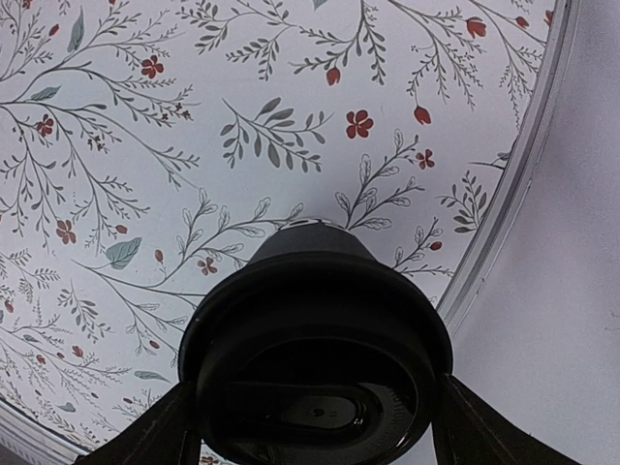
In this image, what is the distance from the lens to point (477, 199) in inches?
7.67

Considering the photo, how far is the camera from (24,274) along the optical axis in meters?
0.193

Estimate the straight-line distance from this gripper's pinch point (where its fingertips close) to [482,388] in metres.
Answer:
0.171

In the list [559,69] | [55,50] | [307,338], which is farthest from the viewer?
[559,69]

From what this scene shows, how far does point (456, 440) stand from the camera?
75 mm

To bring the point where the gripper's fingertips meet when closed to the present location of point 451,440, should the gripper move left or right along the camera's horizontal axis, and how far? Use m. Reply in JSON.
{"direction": "right", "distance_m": 0.040}

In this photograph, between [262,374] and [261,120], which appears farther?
[261,120]

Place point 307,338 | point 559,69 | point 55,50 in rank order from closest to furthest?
1. point 307,338
2. point 55,50
3. point 559,69

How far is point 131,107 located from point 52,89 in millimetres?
69

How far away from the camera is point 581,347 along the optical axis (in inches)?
5.52

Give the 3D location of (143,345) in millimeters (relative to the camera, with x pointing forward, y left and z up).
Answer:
(212, 123, -85)

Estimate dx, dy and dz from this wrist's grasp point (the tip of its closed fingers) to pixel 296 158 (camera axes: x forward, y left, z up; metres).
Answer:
(0.090, 0.010, 0.093)

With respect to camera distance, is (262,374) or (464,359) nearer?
(262,374)

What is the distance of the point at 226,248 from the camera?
195 millimetres

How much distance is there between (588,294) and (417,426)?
5.94 inches

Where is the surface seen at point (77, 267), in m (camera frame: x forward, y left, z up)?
(0.194, 0.167, -0.027)

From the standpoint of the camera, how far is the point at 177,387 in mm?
85

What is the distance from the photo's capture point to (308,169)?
18.5 cm

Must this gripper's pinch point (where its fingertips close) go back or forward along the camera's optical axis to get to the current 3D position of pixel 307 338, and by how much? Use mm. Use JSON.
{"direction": "back", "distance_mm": 18}

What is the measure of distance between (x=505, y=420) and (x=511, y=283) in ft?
0.589

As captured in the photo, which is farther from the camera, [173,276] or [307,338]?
[173,276]

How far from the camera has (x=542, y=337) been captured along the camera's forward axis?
172mm

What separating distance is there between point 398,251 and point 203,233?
12.0cm

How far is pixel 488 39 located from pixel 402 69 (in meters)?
0.068

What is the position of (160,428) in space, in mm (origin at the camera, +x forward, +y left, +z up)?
(67, 38, -50)

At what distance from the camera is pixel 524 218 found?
0.696 feet

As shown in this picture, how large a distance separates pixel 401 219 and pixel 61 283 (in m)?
0.246
